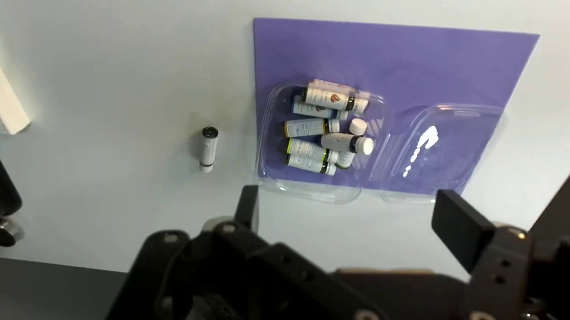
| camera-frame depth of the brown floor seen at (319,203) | brown floor not visible |
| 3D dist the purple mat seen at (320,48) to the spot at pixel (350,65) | 4.3 cm |
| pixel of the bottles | (306,162) |
